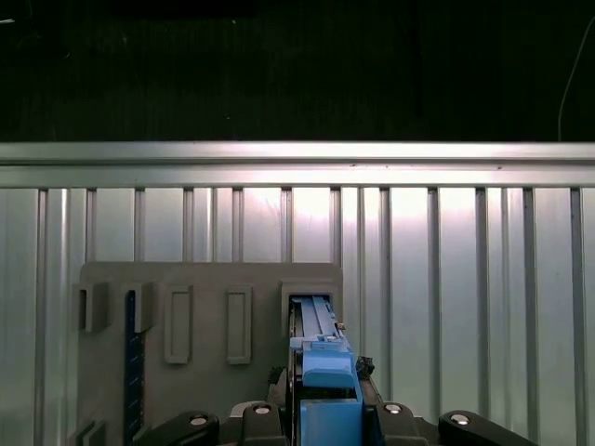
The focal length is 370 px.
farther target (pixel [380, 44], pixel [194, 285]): pixel [380, 44]
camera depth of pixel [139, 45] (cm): 109.1
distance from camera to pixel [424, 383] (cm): 29.5
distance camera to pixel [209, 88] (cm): 108.9
